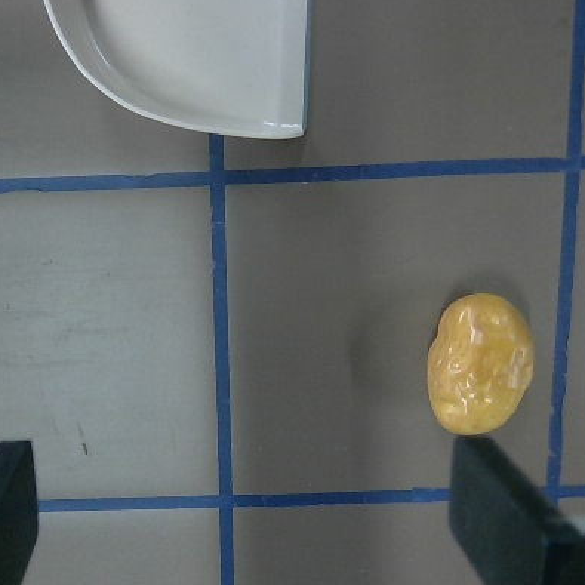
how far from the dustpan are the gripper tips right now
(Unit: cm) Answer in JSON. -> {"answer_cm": 35.8}
